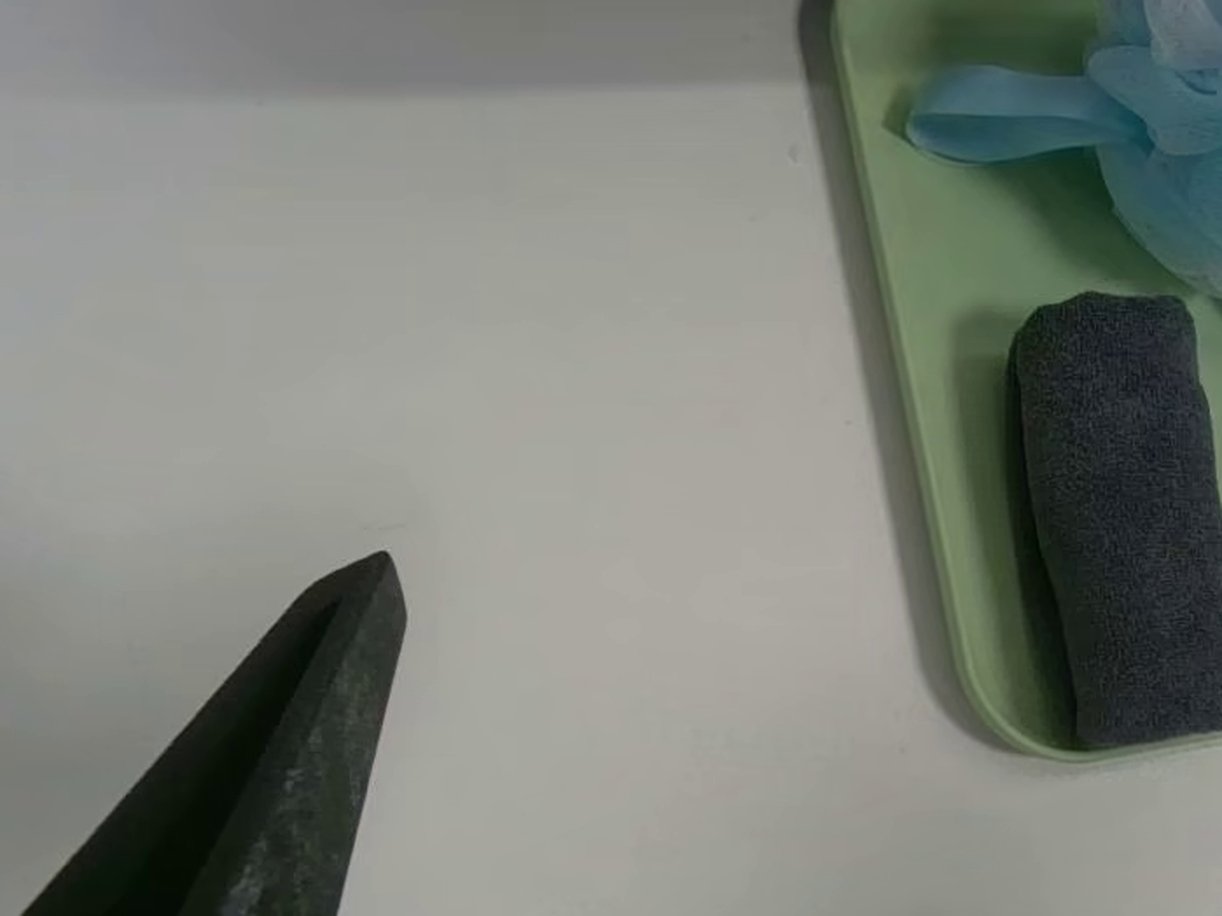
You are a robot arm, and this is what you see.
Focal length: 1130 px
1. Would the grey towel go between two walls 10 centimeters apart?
Yes.
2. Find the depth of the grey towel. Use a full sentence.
The estimated depth of the grey towel from the camera is 31.1 centimeters.
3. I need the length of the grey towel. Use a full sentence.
The longest measurement of the grey towel is around 12.6 centimeters.
